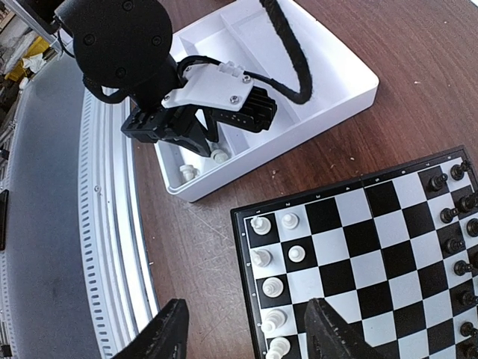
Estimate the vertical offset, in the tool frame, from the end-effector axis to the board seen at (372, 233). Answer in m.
Down by 0.051 metres
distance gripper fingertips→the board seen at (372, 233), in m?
Approx. 0.177 metres
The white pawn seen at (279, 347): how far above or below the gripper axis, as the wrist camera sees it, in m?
Down by 0.139 metres
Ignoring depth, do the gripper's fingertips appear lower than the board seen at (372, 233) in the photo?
Yes
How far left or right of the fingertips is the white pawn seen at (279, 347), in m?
Right by 0.033 metres
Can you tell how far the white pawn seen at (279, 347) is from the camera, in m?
Approx. 0.200 metres
